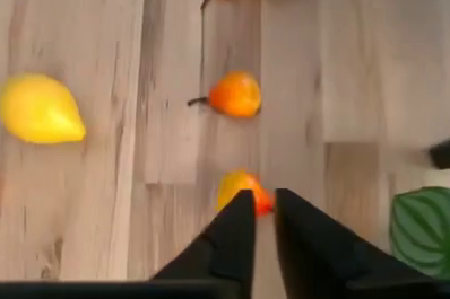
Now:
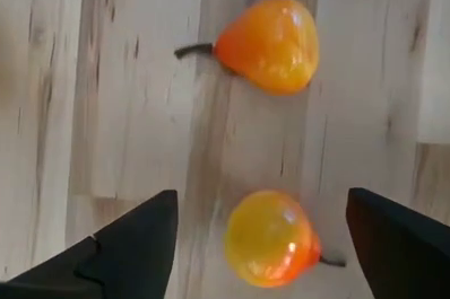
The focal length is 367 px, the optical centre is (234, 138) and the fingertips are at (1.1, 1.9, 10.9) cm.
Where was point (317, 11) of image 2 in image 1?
[260, 75]
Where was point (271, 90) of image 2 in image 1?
[238, 118]
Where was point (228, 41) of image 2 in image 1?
[214, 95]
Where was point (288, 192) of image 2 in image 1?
[252, 174]
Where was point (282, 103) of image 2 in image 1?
[245, 124]
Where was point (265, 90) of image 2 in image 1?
[235, 118]
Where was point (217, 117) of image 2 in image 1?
[211, 135]
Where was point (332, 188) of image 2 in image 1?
[278, 170]
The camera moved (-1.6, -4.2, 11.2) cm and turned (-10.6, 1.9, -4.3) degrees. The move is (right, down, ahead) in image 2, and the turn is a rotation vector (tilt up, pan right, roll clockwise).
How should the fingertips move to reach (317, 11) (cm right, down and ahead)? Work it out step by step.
Match in image 1: (260, 75)
Lens distortion: small
With the camera's turn undone = (260, 75) rotated by (10.6, -1.9, 4.3) degrees = (256, 4)
Shift in x = 256 − 317 = -61 px
Pixels from centre = 256 − 234 = 22 px
Depth = (focal length × move right − pixels from centre × move ahead) / shift = (367 × (-1.6) − 22 × 11.2) / (-61) = (-587.2 − 246.4) / (-61) = -833.6 / (-61) = 13.7 cm
Right of the camera = (x − centre x) × depth / focal length = (317 − 234) × 13.7 / 367 = 3.1 cm
Down from the camera = (y − centre y) × depth / focal length = (11 − 138) × 13.7 / 367 = -4.7 cm
Offset = (right, down, depth) − fingertips = (3.1, -4.7, 13.7) − (1.1, 1.9, 10.9) = (2.0, -6.6, 2.8) cm
Between the fingers? no
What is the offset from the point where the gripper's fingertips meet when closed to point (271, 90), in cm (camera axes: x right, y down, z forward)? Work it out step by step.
Match in image 1: (238, 118)
Lens distortion: small
With the camera's turn undone = (238, 118) rotated by (10.6, -1.9, 4.3) degrees = (230, 48)
Shift in y = 48 − 90 = -42 px
Pixels from centre = 48 − 138 = -90 px
Depth = (focal length × move down − pixels from centre × move ahead) / shift = (367 × (-4.2) − (-90) × 11.2) / (-42) = (-1541.4 − (-1008)) / (-42) = -533.4 / (-42) = 12.7 cm
Right of the camera = (x − centre x) × depth / focal length = (271 − 234) × 12.7 / 367 = 1.3 cm
Down from the camera = (y − centre y) × depth / focal length = (90 − 138) × 12.7 / 367 = -1.7 cm
Offset = (right, down, depth) − fingertips = (1.3, -1.7, 12.7) − (1.1, 1.9, 10.9) = (0.2, -3.6, 1.8) cm
Between the fingers? no
